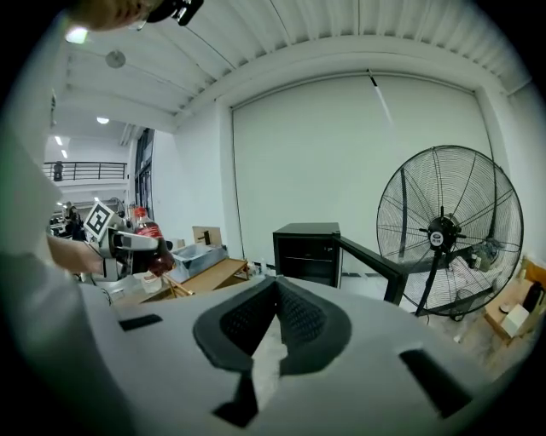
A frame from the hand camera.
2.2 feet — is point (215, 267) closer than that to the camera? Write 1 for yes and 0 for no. 0
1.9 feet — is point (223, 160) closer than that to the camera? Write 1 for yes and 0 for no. 0
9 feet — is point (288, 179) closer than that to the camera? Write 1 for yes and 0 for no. 1
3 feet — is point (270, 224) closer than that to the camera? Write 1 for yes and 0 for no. 0
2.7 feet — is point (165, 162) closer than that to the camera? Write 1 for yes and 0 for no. 0
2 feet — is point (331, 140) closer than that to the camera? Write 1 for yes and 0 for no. 0
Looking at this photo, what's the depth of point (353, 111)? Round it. 3 feet
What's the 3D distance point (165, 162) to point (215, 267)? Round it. 8 feet
